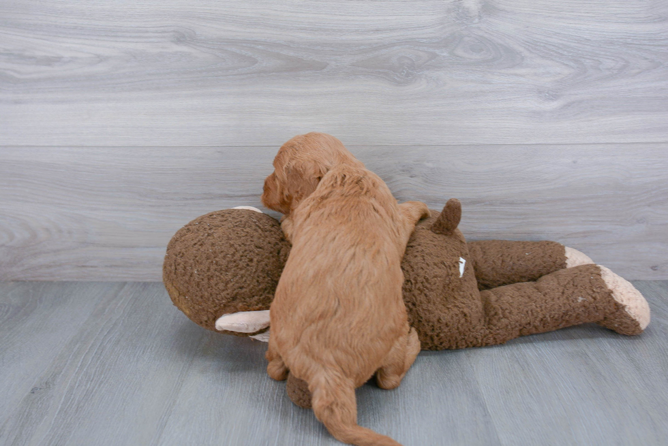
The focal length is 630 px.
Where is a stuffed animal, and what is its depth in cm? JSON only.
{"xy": [432, 284], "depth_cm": 68.9}
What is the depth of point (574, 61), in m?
0.77
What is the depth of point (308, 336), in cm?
59.2
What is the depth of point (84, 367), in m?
0.70
